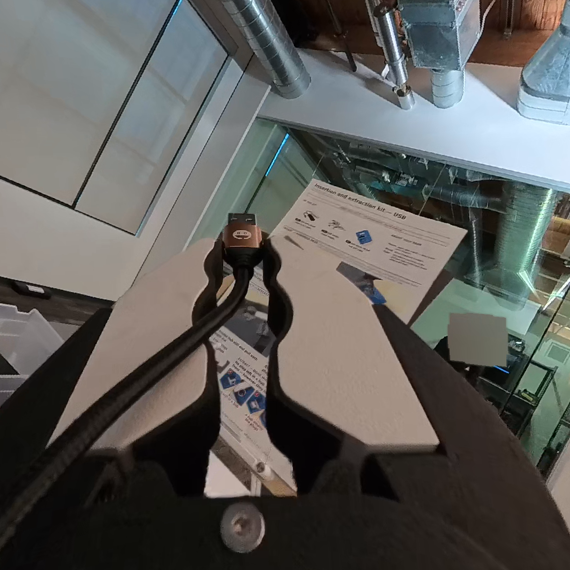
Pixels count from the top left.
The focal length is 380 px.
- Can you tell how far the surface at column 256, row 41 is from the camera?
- roughly 2.93 m
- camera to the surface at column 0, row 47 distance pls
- roughly 2.16 m
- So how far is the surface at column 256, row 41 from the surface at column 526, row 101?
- roughly 1.98 m
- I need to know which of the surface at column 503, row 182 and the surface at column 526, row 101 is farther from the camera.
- the surface at column 503, row 182
